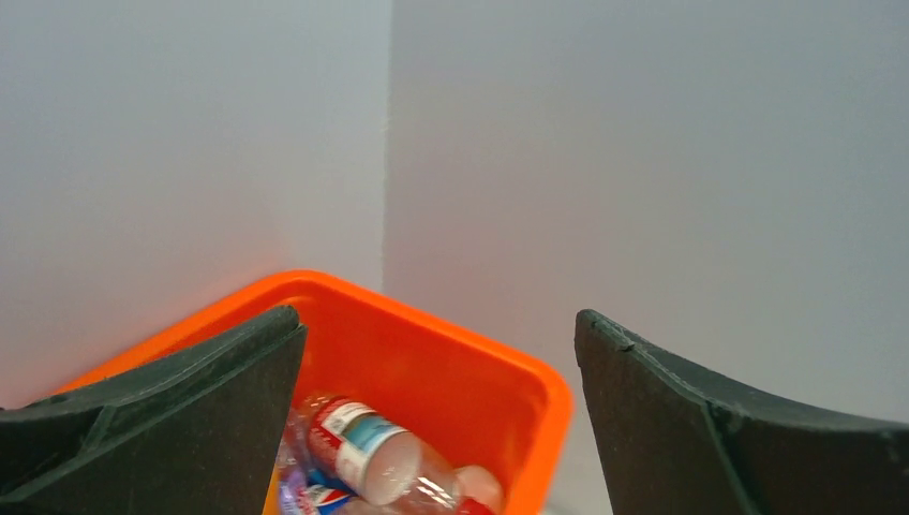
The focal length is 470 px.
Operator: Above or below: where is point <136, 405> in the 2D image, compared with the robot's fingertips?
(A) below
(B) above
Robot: (A) below
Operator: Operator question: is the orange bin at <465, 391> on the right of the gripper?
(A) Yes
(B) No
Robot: (A) Yes
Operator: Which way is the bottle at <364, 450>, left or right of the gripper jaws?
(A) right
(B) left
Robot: (B) left
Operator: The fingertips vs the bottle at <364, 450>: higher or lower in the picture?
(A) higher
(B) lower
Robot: (A) higher
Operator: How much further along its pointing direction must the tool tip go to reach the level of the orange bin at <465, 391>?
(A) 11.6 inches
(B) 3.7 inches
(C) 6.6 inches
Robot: (B) 3.7 inches
